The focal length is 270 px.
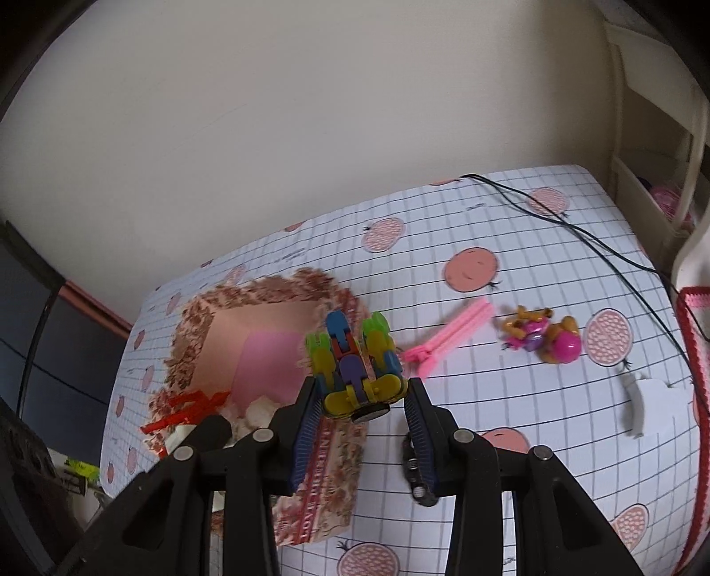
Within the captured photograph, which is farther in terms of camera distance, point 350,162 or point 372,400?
point 350,162

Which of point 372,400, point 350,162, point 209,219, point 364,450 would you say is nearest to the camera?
point 372,400

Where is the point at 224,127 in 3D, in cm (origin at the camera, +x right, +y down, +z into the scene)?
(-23.9, -32.8, 35.6)

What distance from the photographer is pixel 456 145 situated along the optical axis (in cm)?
36.7

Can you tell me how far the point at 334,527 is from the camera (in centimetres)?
18.6

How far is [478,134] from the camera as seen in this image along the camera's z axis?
0.341 metres

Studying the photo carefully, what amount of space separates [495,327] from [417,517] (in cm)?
20.4

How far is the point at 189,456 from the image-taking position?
0.060 meters

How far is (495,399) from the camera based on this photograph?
0.225 metres

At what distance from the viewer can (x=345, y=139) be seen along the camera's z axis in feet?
1.258

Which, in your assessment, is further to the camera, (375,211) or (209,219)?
(209,219)

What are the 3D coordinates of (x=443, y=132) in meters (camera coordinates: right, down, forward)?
(0.134, -0.288, 0.351)

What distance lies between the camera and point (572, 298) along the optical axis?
0.758ft

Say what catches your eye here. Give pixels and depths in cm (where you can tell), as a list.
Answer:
- black cable [577,231]
- dark beaded band [415,470]
- pink ridged plastic clip [448,344]: 25.2 cm

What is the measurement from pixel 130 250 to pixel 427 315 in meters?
0.951

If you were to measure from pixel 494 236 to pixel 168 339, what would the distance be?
681 mm

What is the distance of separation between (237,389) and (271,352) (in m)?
0.078

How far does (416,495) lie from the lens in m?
0.184
